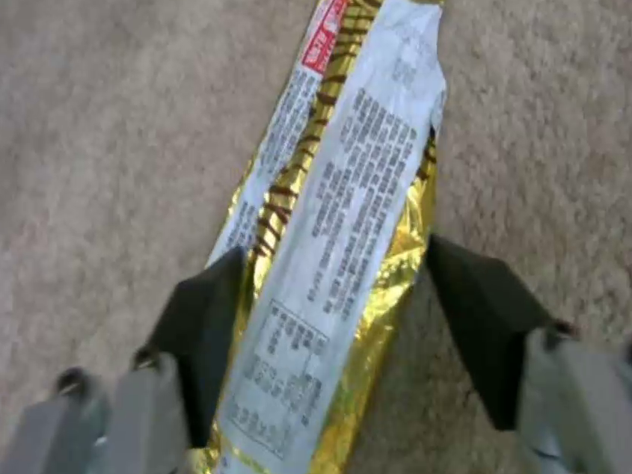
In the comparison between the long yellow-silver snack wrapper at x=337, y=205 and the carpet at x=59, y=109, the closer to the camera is the long yellow-silver snack wrapper.
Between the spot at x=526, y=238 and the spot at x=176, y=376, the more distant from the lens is the spot at x=526, y=238.
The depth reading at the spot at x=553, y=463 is 3.0 in.
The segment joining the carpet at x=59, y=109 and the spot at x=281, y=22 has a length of 4.2 in.
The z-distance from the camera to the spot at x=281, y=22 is 6.0 in.
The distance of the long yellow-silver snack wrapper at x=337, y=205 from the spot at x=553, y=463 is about 3.1 in.
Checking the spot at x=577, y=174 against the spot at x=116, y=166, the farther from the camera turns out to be the spot at x=116, y=166.
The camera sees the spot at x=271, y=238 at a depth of 5.1 in.
